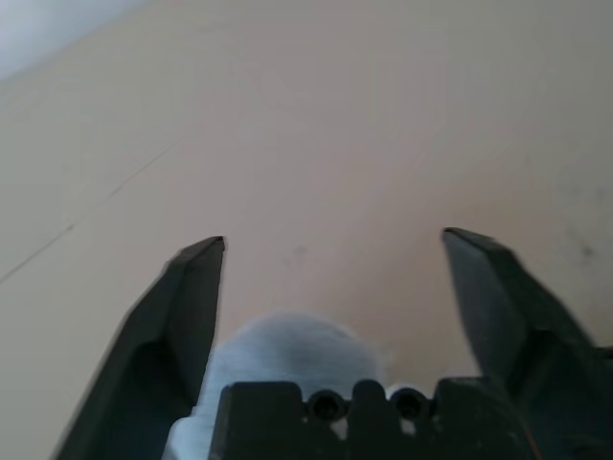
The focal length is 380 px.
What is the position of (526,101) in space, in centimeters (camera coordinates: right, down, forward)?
(16.9, -10.1, 29.1)

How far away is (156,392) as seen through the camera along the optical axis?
0.08m

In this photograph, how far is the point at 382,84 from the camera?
1.099 feet

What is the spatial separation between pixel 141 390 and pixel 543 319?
0.08 m

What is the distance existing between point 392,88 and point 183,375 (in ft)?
1.01

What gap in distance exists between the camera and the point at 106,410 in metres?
0.06

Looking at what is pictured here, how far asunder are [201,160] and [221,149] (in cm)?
2.0

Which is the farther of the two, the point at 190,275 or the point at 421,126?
the point at 421,126

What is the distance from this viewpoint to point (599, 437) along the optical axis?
6.2 centimetres

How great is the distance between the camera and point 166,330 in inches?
3.05

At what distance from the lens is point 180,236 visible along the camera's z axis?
27.6 cm

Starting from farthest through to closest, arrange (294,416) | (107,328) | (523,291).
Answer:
(107,328) > (523,291) > (294,416)

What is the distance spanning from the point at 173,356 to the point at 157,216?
0.770 feet

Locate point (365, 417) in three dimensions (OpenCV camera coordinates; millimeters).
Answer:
(9, 29, 59)

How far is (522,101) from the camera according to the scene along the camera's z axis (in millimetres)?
292

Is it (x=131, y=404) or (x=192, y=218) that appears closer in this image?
(x=131, y=404)

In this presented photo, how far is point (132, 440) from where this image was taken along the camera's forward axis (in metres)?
0.07

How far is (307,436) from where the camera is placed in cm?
5.7

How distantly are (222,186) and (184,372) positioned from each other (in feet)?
0.75

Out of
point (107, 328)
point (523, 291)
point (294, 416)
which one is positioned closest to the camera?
point (294, 416)

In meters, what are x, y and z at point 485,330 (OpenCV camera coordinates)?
(0.043, 0.024, 0.092)

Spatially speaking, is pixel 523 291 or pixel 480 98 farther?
pixel 480 98

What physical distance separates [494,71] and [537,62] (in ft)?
0.12
